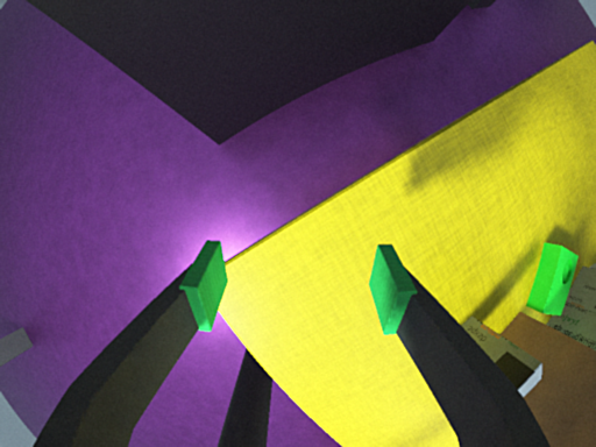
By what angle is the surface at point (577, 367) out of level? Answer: ~90°
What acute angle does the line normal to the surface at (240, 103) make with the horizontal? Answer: ~0°
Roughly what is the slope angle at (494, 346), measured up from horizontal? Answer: ~90°
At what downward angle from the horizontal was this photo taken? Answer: ~85°
